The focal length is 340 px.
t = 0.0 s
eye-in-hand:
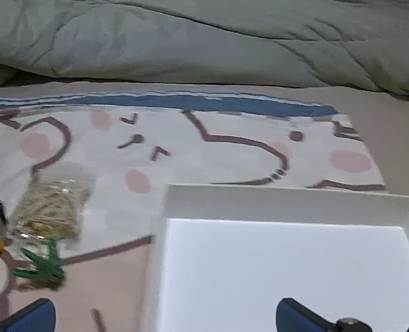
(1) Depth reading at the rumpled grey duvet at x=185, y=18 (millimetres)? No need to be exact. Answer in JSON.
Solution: {"result_mm": 676}
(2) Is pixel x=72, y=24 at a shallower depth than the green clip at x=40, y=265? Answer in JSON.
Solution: {"result": false}
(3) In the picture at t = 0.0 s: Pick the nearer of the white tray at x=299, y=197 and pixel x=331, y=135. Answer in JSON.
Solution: {"result": "white tray at x=299, y=197"}
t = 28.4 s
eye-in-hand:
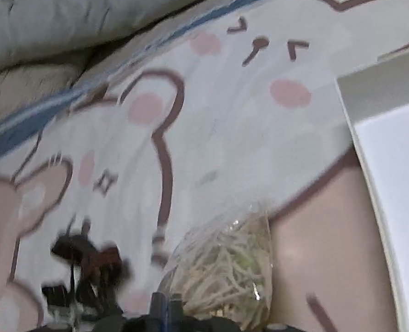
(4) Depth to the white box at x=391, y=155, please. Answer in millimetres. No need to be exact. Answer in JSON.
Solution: {"result_mm": 219}
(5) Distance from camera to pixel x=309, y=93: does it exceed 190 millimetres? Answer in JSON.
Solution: {"result": true}
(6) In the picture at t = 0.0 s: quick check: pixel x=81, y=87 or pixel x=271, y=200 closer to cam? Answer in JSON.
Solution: {"result": "pixel x=271, y=200"}
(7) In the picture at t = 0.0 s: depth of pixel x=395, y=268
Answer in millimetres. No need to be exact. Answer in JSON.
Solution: {"result_mm": 343}
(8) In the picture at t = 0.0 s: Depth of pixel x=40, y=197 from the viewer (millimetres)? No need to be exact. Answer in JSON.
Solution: {"result_mm": 357}
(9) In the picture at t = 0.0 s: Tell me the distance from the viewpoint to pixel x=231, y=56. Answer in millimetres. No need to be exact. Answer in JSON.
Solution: {"result_mm": 671}
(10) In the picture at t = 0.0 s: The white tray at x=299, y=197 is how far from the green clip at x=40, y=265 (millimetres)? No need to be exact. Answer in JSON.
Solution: {"result_mm": 280}
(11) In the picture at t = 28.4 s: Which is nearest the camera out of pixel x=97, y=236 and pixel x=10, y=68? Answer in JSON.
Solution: {"result": "pixel x=97, y=236"}
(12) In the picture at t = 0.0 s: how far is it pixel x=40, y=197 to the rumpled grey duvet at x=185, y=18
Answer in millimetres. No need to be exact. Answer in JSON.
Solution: {"result_mm": 494}
